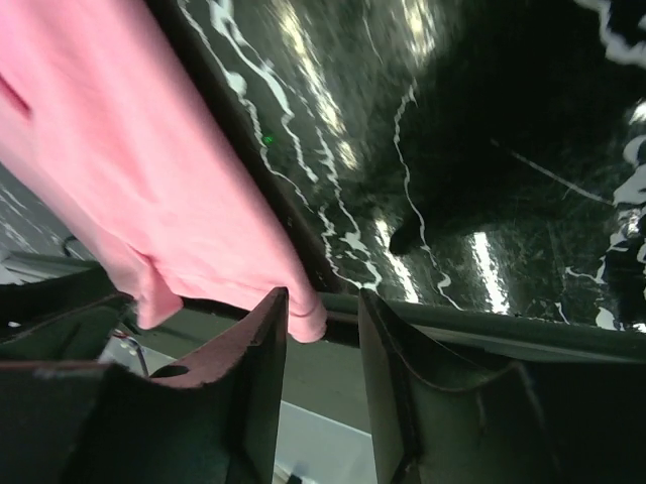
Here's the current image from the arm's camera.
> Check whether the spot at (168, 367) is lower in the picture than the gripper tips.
yes
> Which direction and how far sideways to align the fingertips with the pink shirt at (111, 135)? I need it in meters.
left by 0.091 metres
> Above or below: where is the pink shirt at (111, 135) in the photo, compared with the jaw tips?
above
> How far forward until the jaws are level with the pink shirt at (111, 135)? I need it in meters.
0.065 metres
